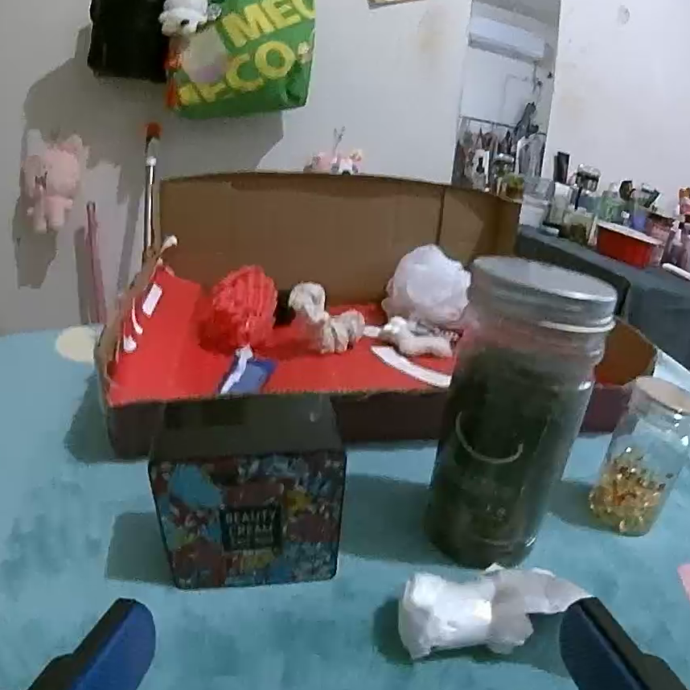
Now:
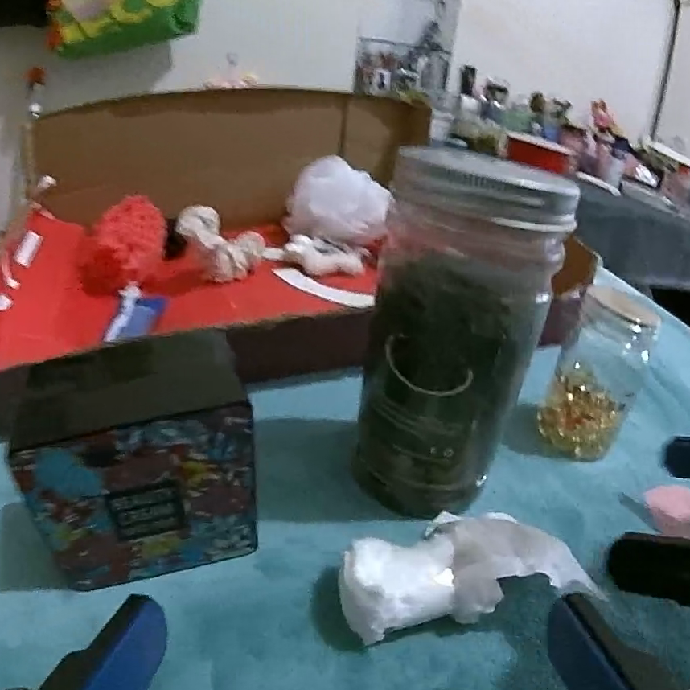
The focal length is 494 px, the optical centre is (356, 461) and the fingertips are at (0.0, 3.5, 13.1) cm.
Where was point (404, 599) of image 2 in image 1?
[449, 623]
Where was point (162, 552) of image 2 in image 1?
[257, 566]
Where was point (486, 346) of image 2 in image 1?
[534, 424]
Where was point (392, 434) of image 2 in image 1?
[457, 494]
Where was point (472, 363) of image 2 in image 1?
[523, 438]
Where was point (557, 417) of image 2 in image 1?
[606, 494]
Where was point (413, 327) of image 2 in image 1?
[478, 406]
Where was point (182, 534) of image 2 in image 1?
[276, 552]
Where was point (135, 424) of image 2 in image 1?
[255, 455]
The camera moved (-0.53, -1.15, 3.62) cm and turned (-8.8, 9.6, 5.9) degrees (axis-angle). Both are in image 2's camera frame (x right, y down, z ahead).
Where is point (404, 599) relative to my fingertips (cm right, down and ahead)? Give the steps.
Match in image 1: (449, 623)
Lens distortion: small
Without the rotation = (449, 623) rotated by (8.8, -9.6, -5.9) degrees = (375, 535)
Shift in y = 535 - 599 = -64 px
Pixels from centre = 535 - 461 = 74 px
Depth = (focal length * move down - pixels from centre * move ahead) / shift = (494 * (-1.15) - 74 * 3.62) / (-64) = (-568.1 - 267.88) / (-64) = -835.98 / (-64) = 13.1 cm
Right of the camera = (x - centre x) * depth / focal length = (404 - 356) * 13.1 / 494 = 1.3 cm
Down from the camera = (y - centre y) * depth / focal length = (599 - 461) * 13.1 / 494 = 3.7 cm
Offset = (right, down, depth) - fingertips = (1.3, 3.7, 13.1) - (0.0, 3.5, 13.1) = (1.3, 0.2, 0.0) cm
Between the fingers? yes
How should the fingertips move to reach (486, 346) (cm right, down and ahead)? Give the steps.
Match in image 1: (534, 424)
Lens distortion: too large to triangulate
Depth: about 13.9 cm
Right of the camera: about 3.8 cm
Down from the camera: about -3.4 cm
Offset = (right, down, depth) - fingertips = (3.8, -3.4, 13.9) - (0.0, 3.5, 13.1) = (3.8, -6.9, 0.8) cm
Between the fingers? no
